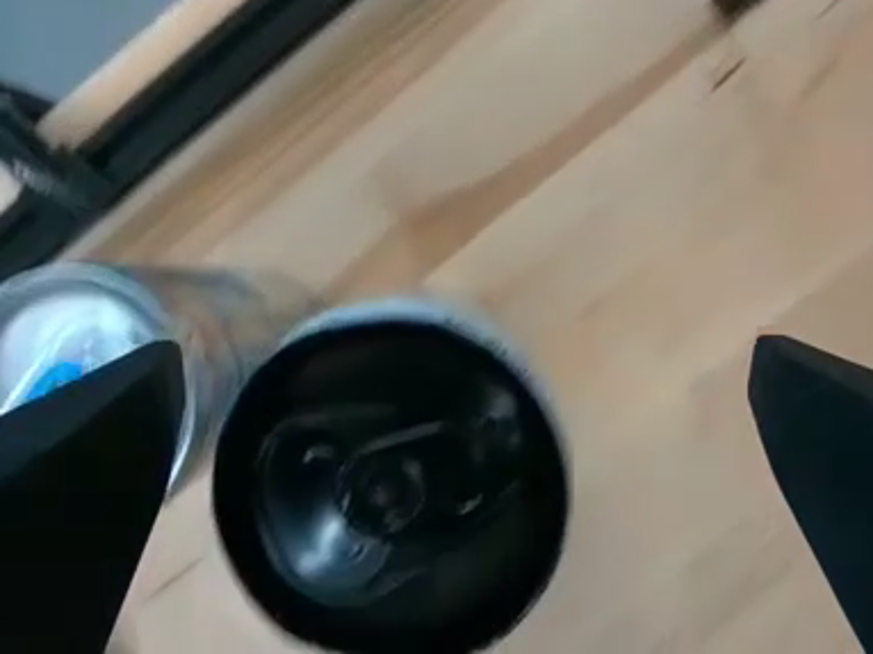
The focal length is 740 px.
lateral correction for the can seen at 76,313 = left
gripper advance needed to reach the can seen at 76,313 (cm) = 3.0
